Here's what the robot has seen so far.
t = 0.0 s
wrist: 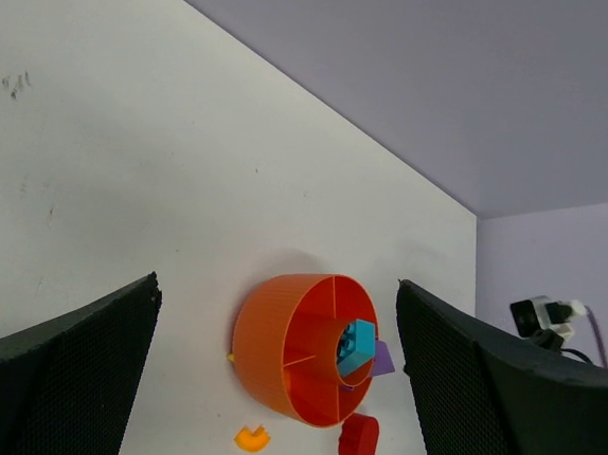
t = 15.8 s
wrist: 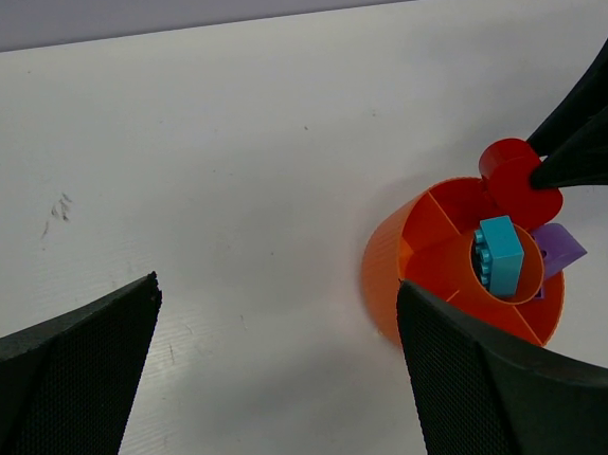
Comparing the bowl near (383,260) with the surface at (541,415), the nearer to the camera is the surface at (541,415).
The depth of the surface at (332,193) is 418 millimeters.
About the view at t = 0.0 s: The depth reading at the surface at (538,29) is 426 millimeters.
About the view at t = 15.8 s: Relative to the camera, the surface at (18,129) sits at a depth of 369 millimeters.
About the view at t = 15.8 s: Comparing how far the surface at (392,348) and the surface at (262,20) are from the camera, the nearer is the surface at (392,348).
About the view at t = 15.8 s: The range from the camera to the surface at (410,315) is 132 millimeters.
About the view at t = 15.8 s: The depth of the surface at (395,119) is 464 millimeters.
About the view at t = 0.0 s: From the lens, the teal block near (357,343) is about 361 millimeters away.
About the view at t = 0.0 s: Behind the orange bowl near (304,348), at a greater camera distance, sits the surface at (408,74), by 121 millimeters.
